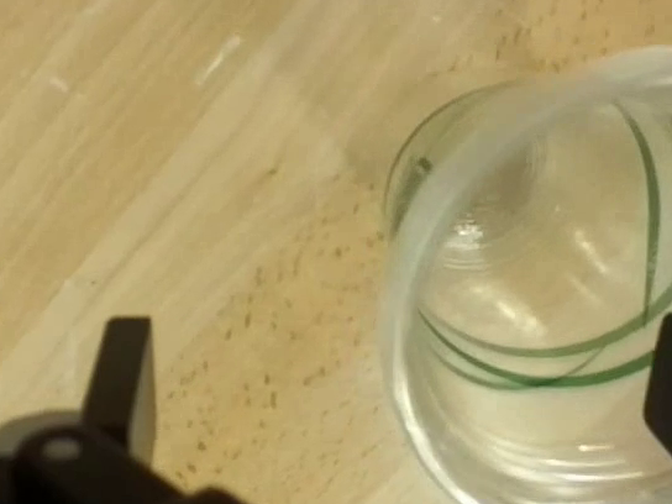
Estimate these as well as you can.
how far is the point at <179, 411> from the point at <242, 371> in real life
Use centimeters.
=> 2.5 centimeters
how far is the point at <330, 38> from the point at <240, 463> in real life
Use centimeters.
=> 14.1 centimeters
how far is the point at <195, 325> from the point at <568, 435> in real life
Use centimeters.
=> 13.0 centimeters
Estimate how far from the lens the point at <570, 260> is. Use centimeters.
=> 29.3 centimeters
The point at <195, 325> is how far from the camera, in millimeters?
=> 279 millimeters
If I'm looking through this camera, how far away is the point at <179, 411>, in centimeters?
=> 28.9 centimeters
